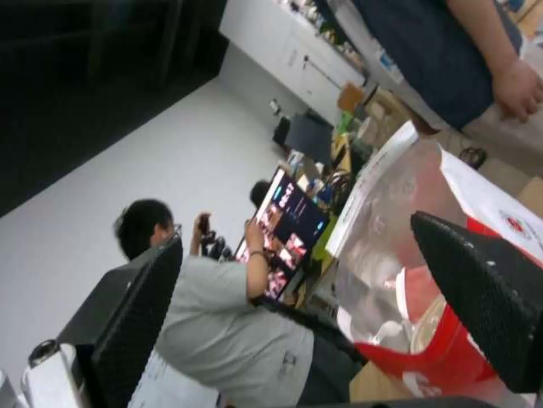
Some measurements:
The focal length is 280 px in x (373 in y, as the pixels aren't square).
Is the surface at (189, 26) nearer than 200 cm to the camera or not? No.
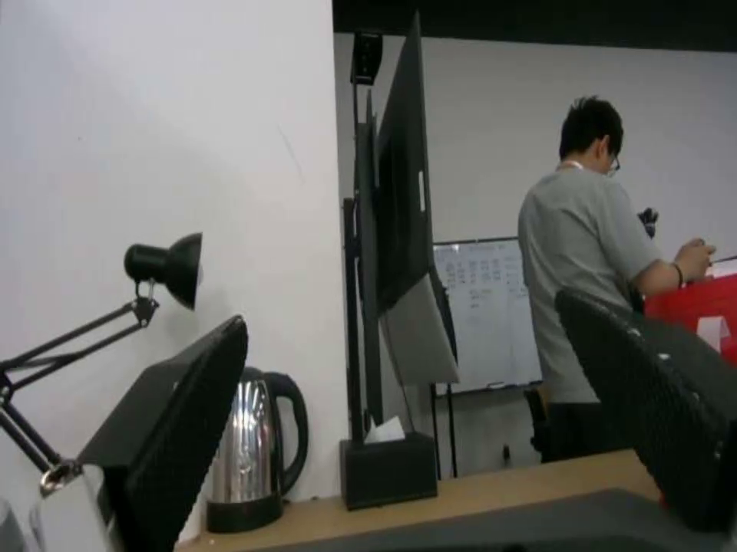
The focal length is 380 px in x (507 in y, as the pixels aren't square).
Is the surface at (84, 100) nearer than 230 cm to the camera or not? Yes.
